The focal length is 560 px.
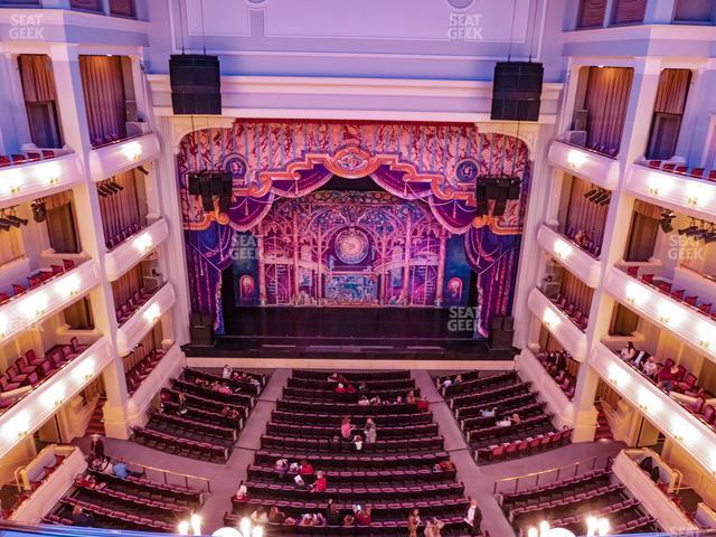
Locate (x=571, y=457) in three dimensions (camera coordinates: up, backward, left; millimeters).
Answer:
(-4419, -13156, -4996)

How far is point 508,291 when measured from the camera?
54.9ft

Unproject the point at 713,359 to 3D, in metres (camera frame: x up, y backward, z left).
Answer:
(-1.62, -9.95, -6.30)

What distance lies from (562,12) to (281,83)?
7279 millimetres

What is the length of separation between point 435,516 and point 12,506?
26.1ft

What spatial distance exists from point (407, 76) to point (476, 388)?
8.54m

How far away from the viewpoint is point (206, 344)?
16.8m

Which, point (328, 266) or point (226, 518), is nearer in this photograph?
point (226, 518)

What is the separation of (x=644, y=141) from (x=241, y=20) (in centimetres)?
968

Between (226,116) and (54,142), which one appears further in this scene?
(226,116)

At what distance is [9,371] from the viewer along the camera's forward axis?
11.2m

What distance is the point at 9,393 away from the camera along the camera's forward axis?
1059 centimetres

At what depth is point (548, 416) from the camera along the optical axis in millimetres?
14188

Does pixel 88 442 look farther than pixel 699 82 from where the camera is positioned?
Yes

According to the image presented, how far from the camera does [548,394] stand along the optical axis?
48.0 ft

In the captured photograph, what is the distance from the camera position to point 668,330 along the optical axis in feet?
35.8

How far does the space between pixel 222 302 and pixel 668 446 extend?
12.9m

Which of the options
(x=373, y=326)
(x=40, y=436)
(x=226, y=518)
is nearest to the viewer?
(x=226, y=518)

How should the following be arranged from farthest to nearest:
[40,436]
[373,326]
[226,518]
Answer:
1. [373,326]
2. [40,436]
3. [226,518]

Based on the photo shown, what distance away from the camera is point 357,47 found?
14000 millimetres

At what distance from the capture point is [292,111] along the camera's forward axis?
14141mm

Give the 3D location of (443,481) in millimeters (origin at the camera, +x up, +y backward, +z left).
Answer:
(-4605, -12125, -1849)

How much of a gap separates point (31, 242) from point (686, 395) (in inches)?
558
